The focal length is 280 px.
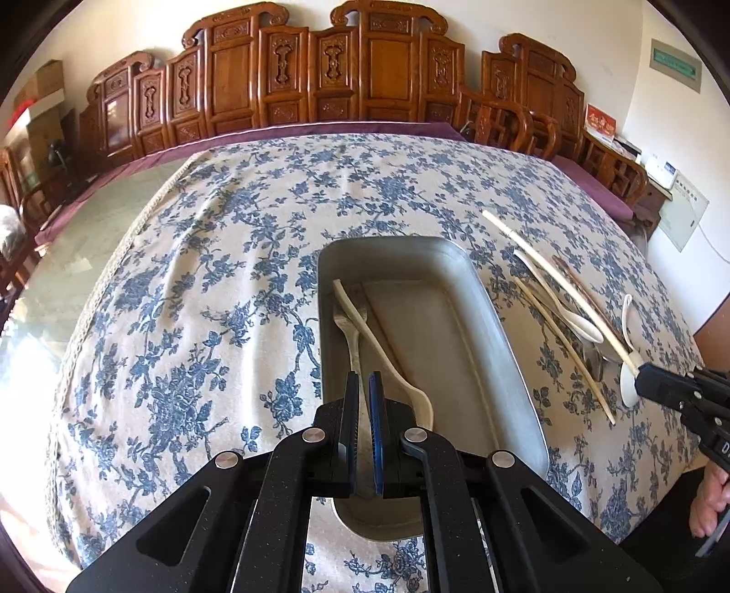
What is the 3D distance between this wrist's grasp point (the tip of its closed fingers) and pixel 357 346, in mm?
80

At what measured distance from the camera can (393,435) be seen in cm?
8.1

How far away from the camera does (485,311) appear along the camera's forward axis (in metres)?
0.193

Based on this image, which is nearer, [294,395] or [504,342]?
[504,342]

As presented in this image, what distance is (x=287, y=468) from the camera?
0.065m

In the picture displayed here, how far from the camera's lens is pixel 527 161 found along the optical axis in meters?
0.573

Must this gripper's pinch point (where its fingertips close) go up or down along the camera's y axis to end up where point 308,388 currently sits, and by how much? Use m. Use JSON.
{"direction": "down", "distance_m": 0.023}

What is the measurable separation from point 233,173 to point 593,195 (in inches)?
46.15

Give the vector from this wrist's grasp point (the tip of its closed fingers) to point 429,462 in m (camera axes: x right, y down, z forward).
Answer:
(0.018, 0.006, -0.064)

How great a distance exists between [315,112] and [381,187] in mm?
936

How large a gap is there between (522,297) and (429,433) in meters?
0.244

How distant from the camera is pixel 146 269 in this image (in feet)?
0.881

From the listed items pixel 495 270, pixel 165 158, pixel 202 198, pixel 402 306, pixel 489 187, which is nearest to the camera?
pixel 402 306

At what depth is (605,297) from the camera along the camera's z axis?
0.910 feet

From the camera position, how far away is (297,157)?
1.503 ft

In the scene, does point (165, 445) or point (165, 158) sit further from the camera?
point (165, 158)

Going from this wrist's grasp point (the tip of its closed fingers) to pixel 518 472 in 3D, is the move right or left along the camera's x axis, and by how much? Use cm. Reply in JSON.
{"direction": "right", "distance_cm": 4.1}

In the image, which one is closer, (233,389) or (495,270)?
(233,389)

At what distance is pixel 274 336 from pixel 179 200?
1.122 feet

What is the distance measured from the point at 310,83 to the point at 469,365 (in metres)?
1.266

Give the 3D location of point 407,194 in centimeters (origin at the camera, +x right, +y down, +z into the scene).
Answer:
(6.2, -16.7, 37.6)

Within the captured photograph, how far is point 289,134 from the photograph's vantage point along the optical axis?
0.867 metres

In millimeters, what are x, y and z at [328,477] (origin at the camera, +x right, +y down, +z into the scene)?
(-10, 46, 67)

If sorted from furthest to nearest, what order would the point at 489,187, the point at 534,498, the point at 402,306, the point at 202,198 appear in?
the point at 489,187 > the point at 202,198 > the point at 402,306 > the point at 534,498

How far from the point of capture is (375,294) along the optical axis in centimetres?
25.2

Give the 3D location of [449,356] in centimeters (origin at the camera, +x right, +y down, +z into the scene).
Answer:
(6.9, 3.7, 21.9)

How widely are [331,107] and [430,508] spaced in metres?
1.321
